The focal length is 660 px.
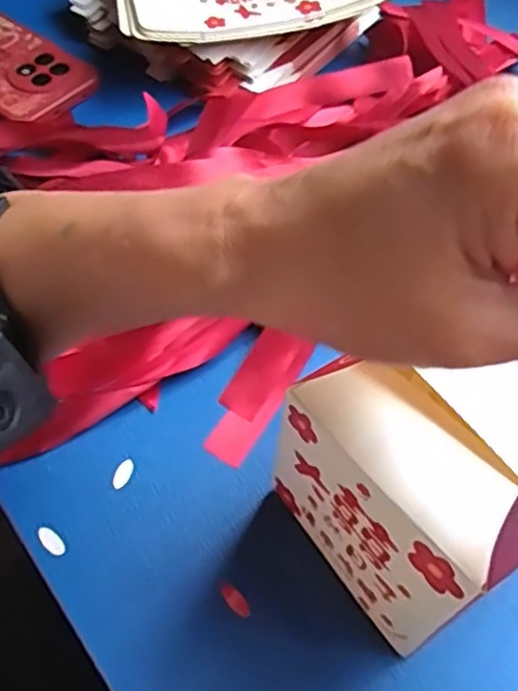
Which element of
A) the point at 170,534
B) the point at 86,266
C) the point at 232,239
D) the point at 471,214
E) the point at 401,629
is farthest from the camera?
the point at 170,534

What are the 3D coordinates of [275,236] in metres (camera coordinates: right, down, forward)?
(0.004, -0.027, 0.162)

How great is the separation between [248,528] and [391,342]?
0.496ft

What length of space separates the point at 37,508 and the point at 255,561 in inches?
3.63

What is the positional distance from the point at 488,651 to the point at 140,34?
0.37 m

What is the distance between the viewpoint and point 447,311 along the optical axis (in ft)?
0.50

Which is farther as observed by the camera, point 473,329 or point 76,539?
point 76,539

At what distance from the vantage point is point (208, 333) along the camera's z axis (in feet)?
1.10

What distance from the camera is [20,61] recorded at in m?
0.43

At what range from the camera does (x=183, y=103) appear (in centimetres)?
43.3

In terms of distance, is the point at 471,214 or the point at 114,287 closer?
the point at 471,214

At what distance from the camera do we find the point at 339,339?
6.70 inches

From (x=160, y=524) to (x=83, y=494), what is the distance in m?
0.04

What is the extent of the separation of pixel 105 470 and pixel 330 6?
13.16 inches

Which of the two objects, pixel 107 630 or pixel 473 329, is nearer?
pixel 473 329

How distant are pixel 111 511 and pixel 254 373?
0.09m

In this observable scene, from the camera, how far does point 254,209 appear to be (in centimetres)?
16.8

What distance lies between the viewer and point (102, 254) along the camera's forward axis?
0.19 metres

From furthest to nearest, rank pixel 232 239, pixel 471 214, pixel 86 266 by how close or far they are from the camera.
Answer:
pixel 86 266
pixel 232 239
pixel 471 214

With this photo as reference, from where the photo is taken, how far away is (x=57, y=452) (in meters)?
0.29

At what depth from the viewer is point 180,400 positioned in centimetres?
31.8

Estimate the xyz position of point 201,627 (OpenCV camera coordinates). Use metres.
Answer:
(-0.023, 0.105, 0.266)

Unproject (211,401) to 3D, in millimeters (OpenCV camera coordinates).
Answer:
(-23, 25, 318)
